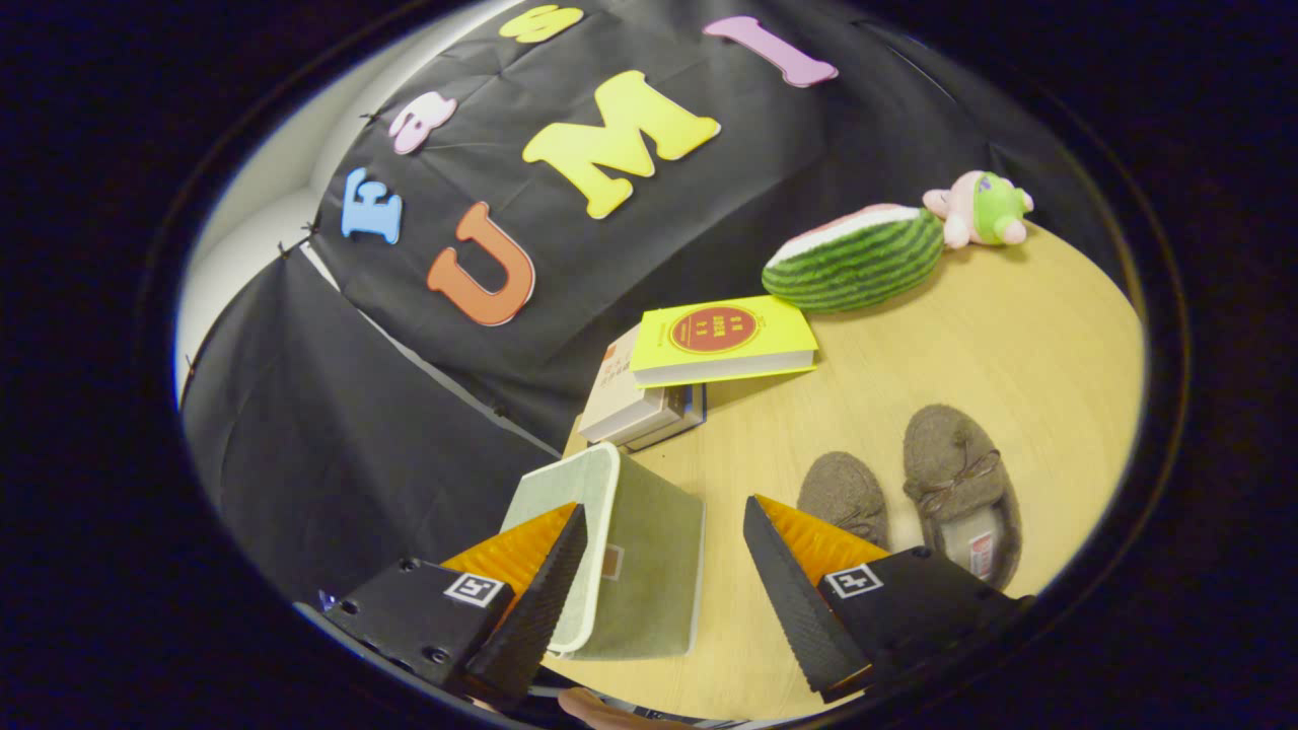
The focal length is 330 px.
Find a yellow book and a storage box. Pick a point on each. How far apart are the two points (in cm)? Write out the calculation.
Yellow book: at (732, 338), depth ≈ 45.5 cm
Storage box: at (629, 561), depth ≈ 23.7 cm
Difference in the image plane ≈ 27.6 cm
Depth difference = 45.5 − 23.7 = 21.8 cm
Straight-line distance = √(difference in the image plane² + depth difference²) = √(27.6² + 21.8²) = 35.2 cm
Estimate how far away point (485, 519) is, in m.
0.836
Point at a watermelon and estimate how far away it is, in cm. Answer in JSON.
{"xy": [854, 262], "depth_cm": 34.6}
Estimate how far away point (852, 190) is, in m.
0.486
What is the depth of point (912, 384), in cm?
28.9
